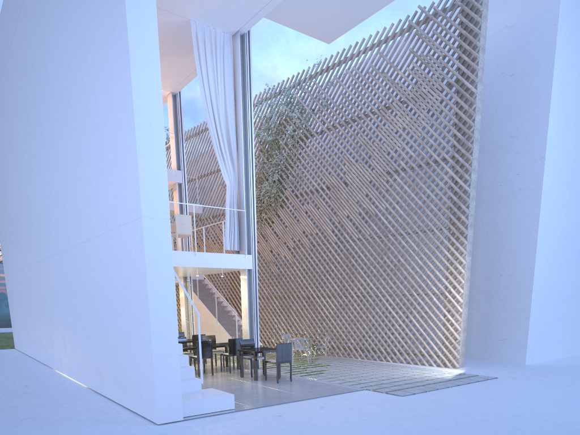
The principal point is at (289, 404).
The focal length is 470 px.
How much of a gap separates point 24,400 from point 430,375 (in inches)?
163

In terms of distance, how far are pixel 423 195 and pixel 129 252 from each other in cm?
399

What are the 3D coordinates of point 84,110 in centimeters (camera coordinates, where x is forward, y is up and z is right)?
(363, 229, -160)

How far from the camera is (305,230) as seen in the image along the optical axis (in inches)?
285

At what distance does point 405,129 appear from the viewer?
229 inches

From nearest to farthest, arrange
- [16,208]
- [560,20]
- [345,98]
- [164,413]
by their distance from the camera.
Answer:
[164,413] < [560,20] < [345,98] < [16,208]

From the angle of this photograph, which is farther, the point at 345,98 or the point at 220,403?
the point at 345,98

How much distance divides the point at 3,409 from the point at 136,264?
181cm

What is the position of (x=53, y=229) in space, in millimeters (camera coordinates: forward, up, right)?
(5065, 1910, -2570)

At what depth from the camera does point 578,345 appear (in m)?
6.92

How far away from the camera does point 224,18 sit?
16.0 feet

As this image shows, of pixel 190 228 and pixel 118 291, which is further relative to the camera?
pixel 190 228

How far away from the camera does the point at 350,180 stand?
647 cm

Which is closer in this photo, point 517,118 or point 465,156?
point 465,156

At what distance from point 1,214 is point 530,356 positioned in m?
8.82

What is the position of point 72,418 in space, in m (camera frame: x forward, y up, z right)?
(3.53, -0.11, -1.64)

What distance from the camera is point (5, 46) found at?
18.9ft

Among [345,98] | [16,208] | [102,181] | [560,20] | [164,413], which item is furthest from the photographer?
[16,208]

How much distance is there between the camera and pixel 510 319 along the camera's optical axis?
616 cm

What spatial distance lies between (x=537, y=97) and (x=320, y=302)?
11.9 feet

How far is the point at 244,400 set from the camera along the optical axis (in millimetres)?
4066

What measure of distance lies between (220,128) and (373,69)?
2344 millimetres

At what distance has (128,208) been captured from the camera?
10.4 ft
